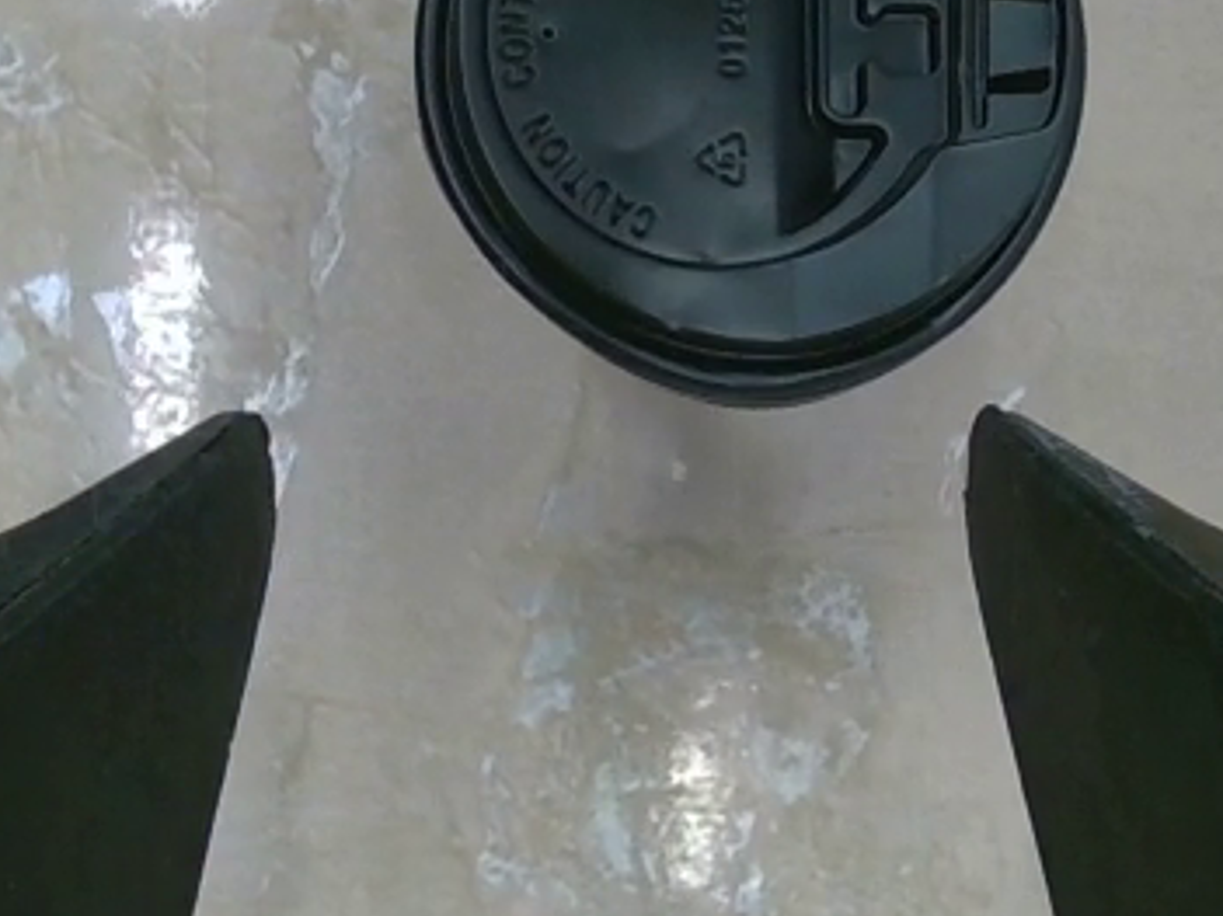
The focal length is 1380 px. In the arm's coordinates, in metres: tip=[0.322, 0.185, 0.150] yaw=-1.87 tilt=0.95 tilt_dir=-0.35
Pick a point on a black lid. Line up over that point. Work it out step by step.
Black lid: pixel (754, 22)
Spot straight below the gripper: (573, 412)
Gap right in the picture ≈ 0.019 m
Gap up in the picture ≈ 0.052 m
Picture right, in the arm's axes = (cos(yaw), sin(yaw)) = (cos(-1.87), sin(-1.87)) = (-0.295, -0.956)
Picture up, in the arm's axes = (-sin(yaw), cos(yaw)) = (0.956, -0.295)
Move = gap right * picture right + gap up * picture up = 0.019 * (-0.295, -0.956) + 0.052 * (0.956, -0.295) = (0.044, -0.034) m
Target = tip + move = (0.322, 0.185) + (0.044, -0.034) = (0.366, 0.151) m
Distance to move = sqrt(0.044^2 + (-0.034)^2) = 0.056 m
Lined up before moving (within 0.02 m)? 0.056 >= 0.02, so no
